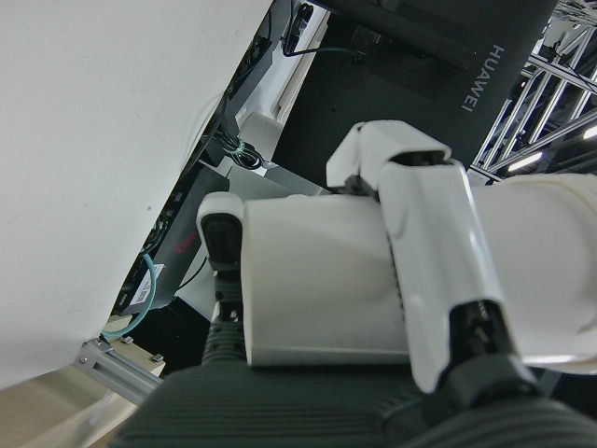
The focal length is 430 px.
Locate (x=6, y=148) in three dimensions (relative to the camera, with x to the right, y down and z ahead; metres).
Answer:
(-0.193, -0.052, 0.284)

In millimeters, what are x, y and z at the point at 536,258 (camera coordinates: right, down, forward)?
(58, 8, 106)

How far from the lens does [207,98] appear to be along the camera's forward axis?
50.6 cm

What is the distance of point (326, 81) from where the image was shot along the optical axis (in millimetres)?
741

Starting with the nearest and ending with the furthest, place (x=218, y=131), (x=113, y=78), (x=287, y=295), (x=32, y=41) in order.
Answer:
1. (x=287, y=295)
2. (x=32, y=41)
3. (x=113, y=78)
4. (x=218, y=131)

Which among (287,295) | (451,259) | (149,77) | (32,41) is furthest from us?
(149,77)

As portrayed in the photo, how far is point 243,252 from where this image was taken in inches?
4.44

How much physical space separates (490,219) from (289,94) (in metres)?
0.951

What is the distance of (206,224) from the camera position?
0.479 ft

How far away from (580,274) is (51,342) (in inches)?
19.16

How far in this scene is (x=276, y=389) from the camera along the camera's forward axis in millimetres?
94

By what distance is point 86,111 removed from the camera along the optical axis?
33.4cm

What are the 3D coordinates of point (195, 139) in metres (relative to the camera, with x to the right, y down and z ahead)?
(-0.127, -0.107, 0.527)

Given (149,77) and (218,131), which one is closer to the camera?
(149,77)

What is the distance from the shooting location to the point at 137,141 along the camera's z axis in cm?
41.7

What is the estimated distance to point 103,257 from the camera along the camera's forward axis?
462 mm

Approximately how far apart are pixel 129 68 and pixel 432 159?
1.077 feet

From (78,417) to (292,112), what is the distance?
0.560m

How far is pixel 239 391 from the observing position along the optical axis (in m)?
0.093

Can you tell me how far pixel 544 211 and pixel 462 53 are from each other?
23.11 inches

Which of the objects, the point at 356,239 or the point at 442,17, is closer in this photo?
the point at 356,239

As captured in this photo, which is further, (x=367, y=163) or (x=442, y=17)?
(x=442, y=17)
